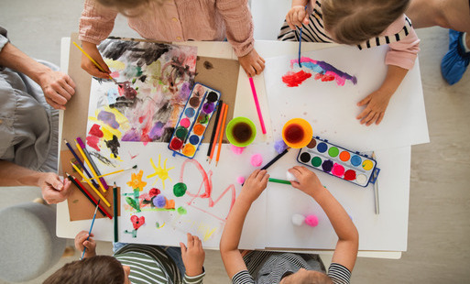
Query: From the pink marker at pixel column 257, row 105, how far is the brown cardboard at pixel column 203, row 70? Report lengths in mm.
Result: about 180 millimeters
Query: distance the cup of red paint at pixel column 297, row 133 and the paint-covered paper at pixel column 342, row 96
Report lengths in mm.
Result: about 166 millimeters
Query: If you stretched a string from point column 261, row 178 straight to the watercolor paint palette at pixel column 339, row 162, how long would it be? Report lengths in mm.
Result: about 215 millimeters
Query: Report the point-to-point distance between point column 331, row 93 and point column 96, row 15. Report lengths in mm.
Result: about 636 millimeters
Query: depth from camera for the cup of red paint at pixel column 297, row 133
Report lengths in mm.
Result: about 920 millimeters
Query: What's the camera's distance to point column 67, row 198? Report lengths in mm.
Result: about 964 millimeters
